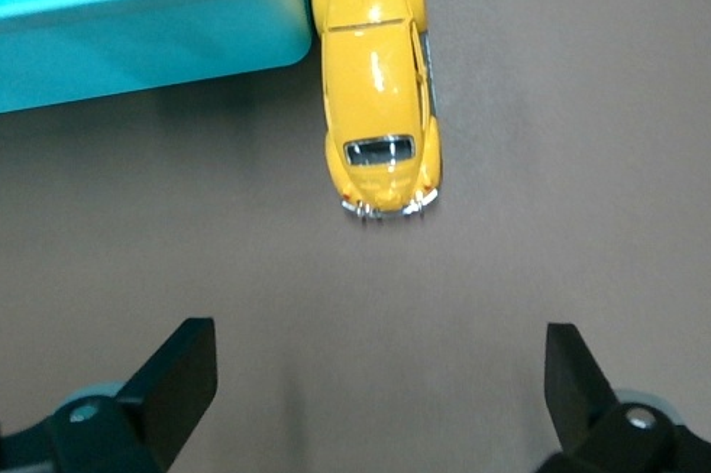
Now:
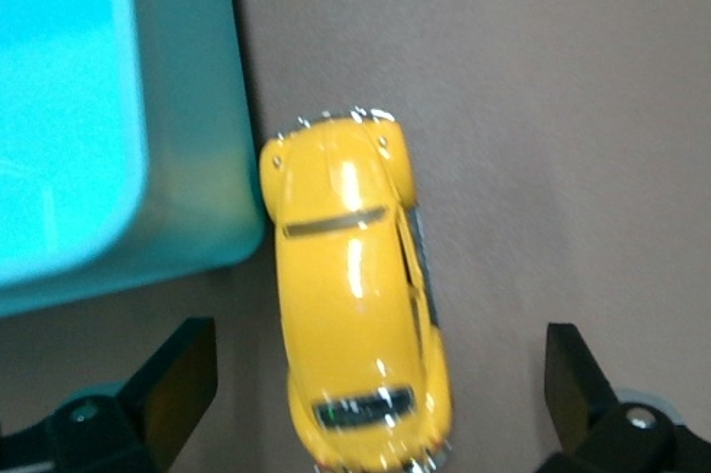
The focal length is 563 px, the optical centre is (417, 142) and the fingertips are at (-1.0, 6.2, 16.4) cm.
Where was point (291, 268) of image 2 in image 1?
[333, 53]
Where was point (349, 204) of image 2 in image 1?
[376, 16]
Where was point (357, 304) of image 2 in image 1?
[378, 76]
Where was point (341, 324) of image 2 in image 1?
[365, 89]
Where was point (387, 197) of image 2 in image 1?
[404, 13]
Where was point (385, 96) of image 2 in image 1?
out of view
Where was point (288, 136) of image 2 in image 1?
out of view
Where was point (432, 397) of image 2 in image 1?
[426, 158]
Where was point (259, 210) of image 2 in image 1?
[309, 24]
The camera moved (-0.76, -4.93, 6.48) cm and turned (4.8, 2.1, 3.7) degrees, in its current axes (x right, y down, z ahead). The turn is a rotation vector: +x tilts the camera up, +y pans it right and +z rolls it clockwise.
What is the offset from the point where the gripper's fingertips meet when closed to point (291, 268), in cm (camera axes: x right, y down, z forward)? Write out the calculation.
Same point in image 1: (333, 53)
Lens distortion: small
Corrected for the turn = (333, 53) rotated by (-4.8, -2.1, -3.7) degrees = (309, 107)
Parallax in y = 107 - 268 = -161 px
Pixels from centre = 107 - 142 = -35 px
Depth = (focal length * move down - pixels from centre * move ahead) / parallax = (563 * (-4.93) - (-35) * 6.48) / (-161) = (-2775.59 - (-226.8)) / (-161) = -2548.79 / (-161) = 15.8 cm
Right of the camera = (x - centre x) * depth / focal length = (291 - 417) * 15.8 / 563 = -3.5 cm
Down from the camera = (y - centre y) * depth / focal length = (268 - 142) * 15.8 / 563 = 3.5 cm
From the fingertips = (right, down, depth) - fingertips = (-3.5, 3.5, 15.8) - (-1.0, 6.2, 16.4) = (-2.5, -2.7, -0.6) cm
If I closed now, would that point be between the fingertips? no
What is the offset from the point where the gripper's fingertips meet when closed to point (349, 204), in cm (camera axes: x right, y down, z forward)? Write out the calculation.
Same point in image 1: (376, 16)
Lens distortion: small
Corrected for the turn = (376, 16) rotated by (-4.8, -2.1, -3.7) degrees = (349, 68)
Parallax in y = 68 - 204 = -136 px
Pixels from centre = 68 - 142 = -74 px
Depth = (focal length * move down - pixels from centre * move ahead) / parallax = (563 * (-4.93) - (-74) * 6.48) / (-136) = (-2775.59 - (-479.52)) / (-136) = -2296.07 / (-136) = 16.9 cm
Right of the camera = (x - centre x) * depth / focal length = (349 - 417) * 16.9 / 563 = -2.0 cm
Down from the camera = (y - centre y) * depth / focal length = (204 - 142) * 16.9 / 563 = 1.9 cm
From the fingertips = (right, down, depth) - fingertips = (-2.0, 1.9, 16.9) - (-1.0, 6.2, 16.4) = (-1.0, -4.3, 0.5) cm
If I closed now, would that point be between the fingertips? no
